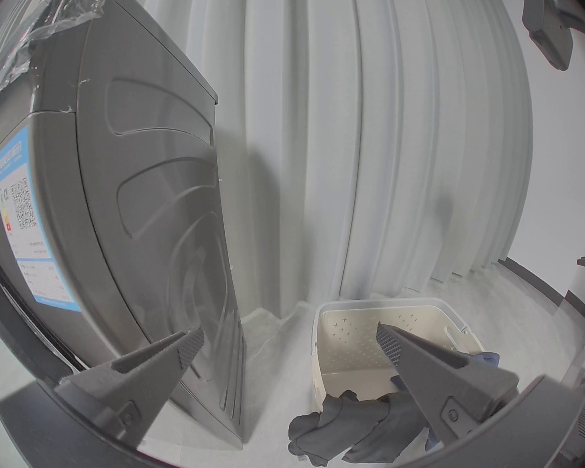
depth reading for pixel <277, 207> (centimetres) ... 57.7
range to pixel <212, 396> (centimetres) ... 21.8
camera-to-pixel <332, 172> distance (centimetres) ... 60.0
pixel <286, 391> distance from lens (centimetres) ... 49.0
